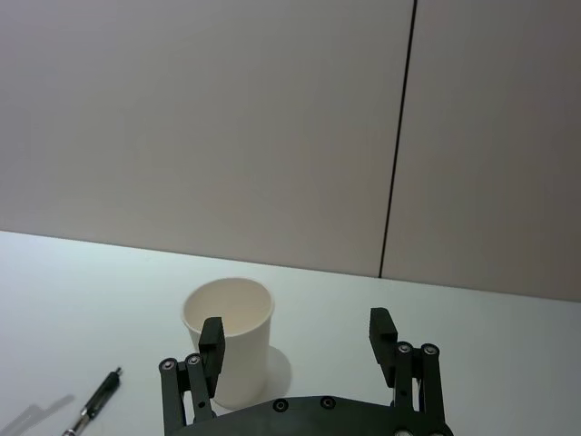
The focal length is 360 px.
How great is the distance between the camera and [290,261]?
654mm

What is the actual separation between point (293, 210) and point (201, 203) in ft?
0.551

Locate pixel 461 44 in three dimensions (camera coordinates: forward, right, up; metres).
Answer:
(0.459, 0.220, 0.226)

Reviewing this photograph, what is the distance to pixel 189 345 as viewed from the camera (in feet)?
1.627

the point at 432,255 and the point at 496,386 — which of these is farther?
the point at 432,255

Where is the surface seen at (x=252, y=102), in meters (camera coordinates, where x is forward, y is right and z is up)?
(0.543, -0.060, 0.176)

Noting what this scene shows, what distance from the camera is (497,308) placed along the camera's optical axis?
586mm

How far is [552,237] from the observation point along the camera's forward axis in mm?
543

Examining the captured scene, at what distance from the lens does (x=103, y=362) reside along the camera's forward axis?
465 mm

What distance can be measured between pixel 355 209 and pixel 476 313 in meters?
0.259

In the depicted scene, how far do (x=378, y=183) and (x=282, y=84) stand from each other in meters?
0.208

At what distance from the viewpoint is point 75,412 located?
0.408 m

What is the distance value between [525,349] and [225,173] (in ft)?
1.757

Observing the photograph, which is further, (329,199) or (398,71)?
(329,199)

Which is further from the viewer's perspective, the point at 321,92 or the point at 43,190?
the point at 43,190

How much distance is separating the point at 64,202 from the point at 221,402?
0.520 m

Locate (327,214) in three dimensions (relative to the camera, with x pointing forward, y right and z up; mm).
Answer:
(600, 59, 5)

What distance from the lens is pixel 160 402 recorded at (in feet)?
1.371

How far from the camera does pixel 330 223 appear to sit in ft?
1.985

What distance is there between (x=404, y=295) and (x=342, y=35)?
416mm

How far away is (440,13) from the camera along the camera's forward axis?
44.9 cm
